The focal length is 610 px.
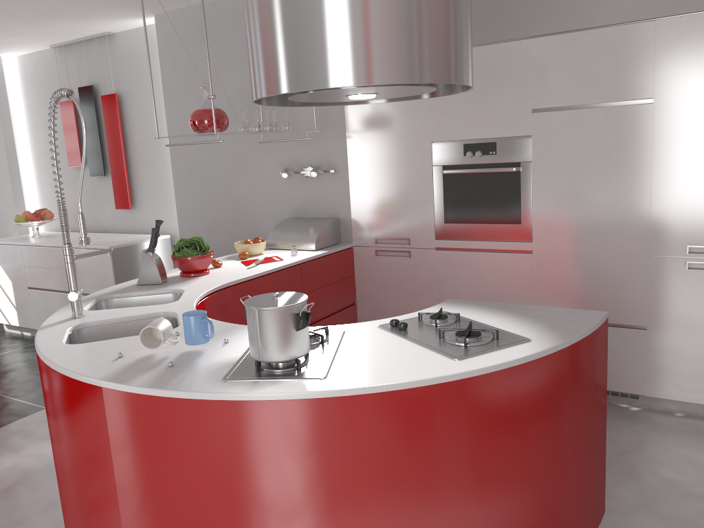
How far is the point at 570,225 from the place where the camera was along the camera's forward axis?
334 centimetres

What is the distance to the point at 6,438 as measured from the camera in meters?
3.48

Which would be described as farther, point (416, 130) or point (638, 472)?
point (416, 130)

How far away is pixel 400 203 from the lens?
3856mm

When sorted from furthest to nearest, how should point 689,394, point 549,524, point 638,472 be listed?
point 689,394, point 638,472, point 549,524

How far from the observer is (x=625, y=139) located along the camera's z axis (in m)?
3.12

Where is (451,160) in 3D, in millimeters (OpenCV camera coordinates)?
(591, -616, 3628)

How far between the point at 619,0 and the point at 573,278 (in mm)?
1438

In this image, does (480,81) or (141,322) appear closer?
(141,322)

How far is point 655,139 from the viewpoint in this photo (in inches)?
120

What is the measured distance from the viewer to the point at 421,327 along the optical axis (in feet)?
6.87

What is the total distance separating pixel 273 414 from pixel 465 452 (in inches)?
21.7

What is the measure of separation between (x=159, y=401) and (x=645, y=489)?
2.09 m

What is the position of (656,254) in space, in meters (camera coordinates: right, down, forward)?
(1.57, -0.05, 3.14)

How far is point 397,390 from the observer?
1.63 m

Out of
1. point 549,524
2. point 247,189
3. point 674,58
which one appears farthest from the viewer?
point 247,189

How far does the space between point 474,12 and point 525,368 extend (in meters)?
2.35

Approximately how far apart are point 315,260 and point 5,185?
162 inches

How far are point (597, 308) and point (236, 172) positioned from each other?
104 inches

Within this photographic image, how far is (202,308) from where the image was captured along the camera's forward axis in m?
2.84

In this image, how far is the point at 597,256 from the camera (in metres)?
3.30

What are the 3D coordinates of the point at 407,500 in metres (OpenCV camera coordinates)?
(0.15, 0.66, 1.70)
